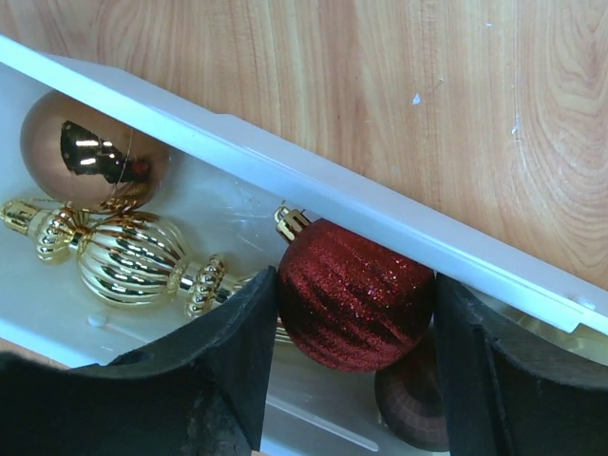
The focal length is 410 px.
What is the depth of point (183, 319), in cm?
17.0
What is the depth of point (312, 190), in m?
0.12
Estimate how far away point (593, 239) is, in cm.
17.0
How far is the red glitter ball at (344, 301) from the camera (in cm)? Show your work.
True span: about 5.2 cm
Opposite edges: (278, 271), (421, 337)
Span in pixels = sqrt((421 - 278)^2 + (337 - 271)^2) = 157 px
Distance = focal length * true span / span in pixels = 410 * 5.2 / 157 = 13.6 cm
